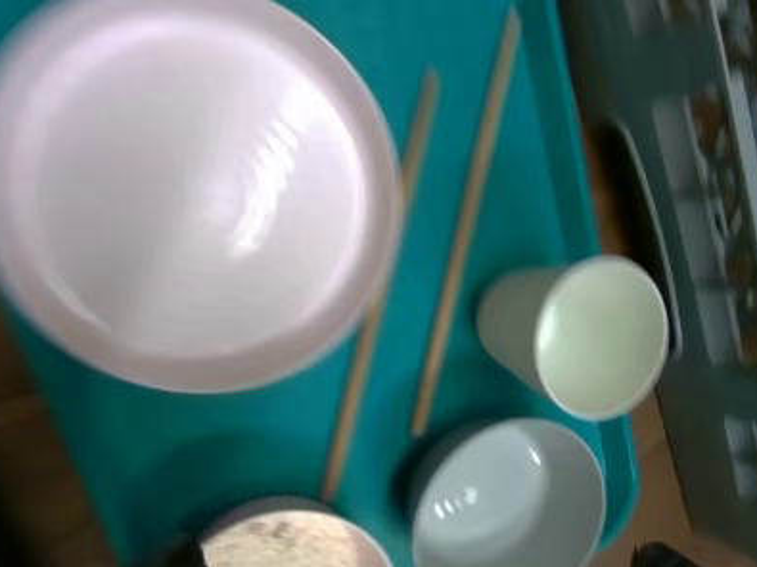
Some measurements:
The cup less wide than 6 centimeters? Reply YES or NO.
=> NO
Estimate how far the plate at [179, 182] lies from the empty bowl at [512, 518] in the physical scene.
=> approx. 27.5 centimeters
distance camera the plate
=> approx. 29.9 centimeters
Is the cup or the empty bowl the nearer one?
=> the cup
